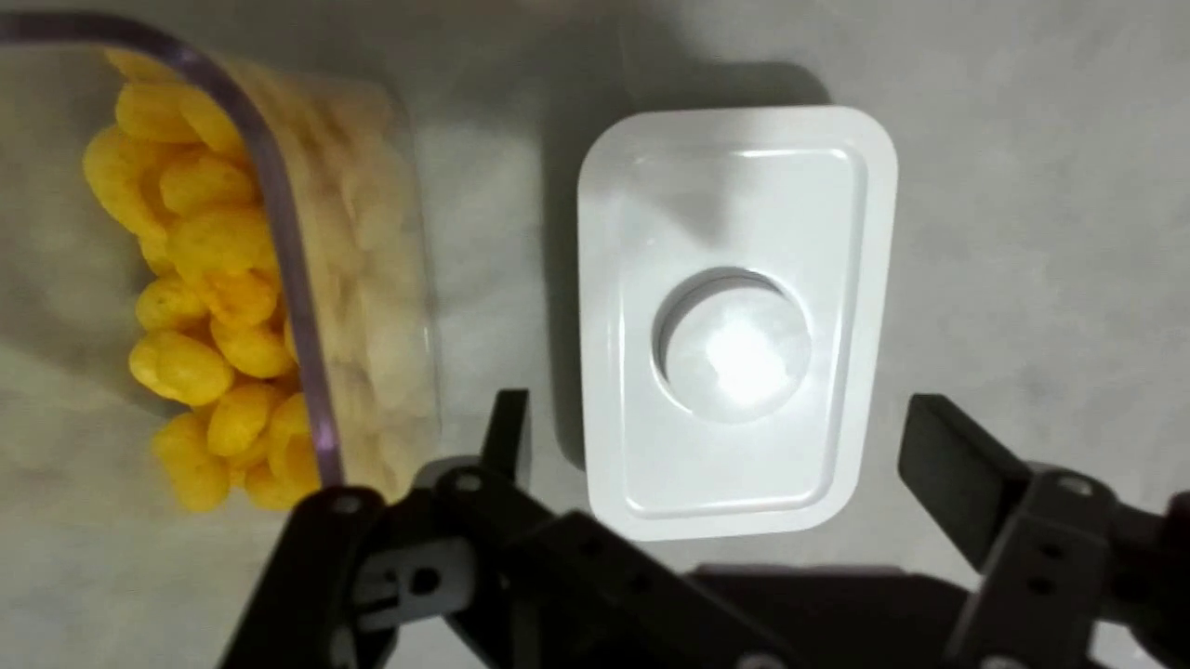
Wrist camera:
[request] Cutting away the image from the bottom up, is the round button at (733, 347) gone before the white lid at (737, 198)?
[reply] Yes.
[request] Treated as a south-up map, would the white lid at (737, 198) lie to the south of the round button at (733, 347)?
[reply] Yes.
